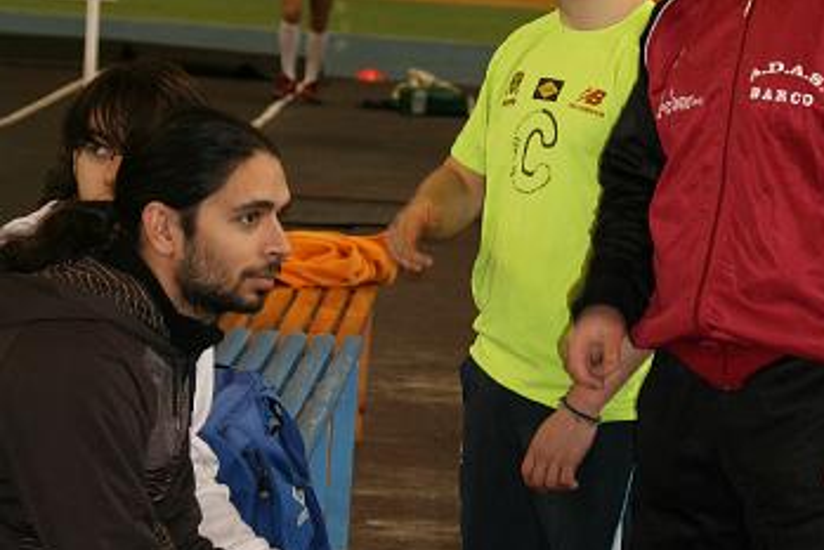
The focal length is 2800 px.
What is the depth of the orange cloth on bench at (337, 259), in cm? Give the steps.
Endpoints: (281, 266), (395, 266)
Real size: about 32.1 cm
Size in pixels = 395 - 281 = 114 px
Distance from the camera = focal length * real size / size in pixels = 2800 * 32.1 / 114 = 788.4 cm
